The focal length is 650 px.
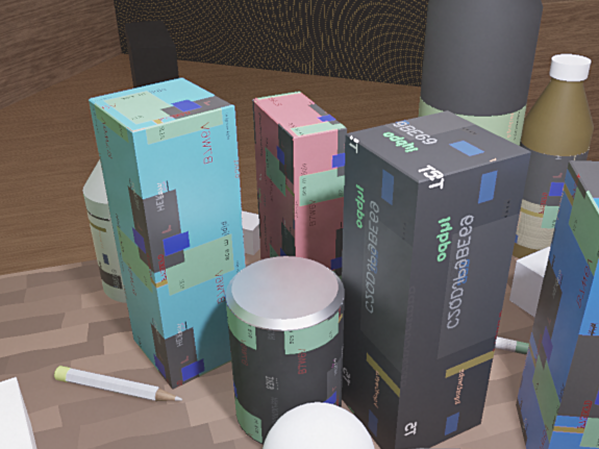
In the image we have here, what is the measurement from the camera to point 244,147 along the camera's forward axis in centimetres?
292.5

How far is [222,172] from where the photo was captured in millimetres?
426

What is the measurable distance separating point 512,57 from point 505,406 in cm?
25.9

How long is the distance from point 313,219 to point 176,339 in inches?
5.10

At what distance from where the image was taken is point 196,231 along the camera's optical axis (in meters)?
0.433

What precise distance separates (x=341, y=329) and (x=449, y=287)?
3.06 inches

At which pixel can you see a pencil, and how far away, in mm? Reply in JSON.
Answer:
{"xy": [114, 384], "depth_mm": 474}

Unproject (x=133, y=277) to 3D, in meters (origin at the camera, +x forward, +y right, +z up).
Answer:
(0.470, -0.120, -0.038)

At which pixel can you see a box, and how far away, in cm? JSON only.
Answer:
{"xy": [173, 219], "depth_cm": 41.8}

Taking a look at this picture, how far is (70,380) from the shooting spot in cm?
48.3

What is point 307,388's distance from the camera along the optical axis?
0.403 metres

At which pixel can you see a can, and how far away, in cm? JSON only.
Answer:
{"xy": [283, 340], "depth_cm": 38.0}

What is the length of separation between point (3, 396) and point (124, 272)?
0.387 ft

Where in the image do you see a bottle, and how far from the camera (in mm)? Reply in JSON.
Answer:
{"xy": [551, 149], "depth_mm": 560}

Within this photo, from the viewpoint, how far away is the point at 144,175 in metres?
0.392

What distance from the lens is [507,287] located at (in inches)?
23.05

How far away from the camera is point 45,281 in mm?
601

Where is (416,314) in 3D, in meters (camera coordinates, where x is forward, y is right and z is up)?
(0.361, 0.064, -0.049)
